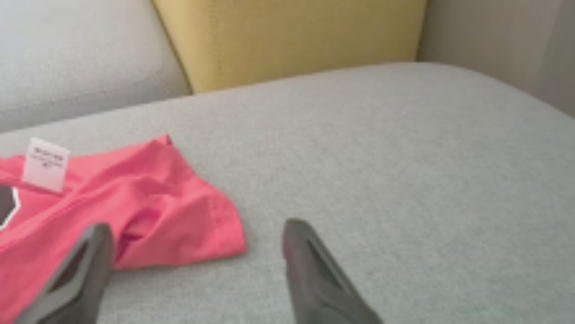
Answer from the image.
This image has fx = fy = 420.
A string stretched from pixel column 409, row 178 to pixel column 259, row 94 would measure 0.185 meters.
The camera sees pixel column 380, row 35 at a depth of 0.602 meters.
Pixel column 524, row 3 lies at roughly 0.511 meters from the camera.
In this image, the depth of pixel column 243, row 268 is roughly 0.236 meters.
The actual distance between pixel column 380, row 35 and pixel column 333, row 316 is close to 0.565 meters.
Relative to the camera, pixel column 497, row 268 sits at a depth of 0.248 meters.
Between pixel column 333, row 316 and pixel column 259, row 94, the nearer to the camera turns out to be pixel column 333, row 316.
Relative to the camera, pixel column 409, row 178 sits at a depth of 0.311 meters.
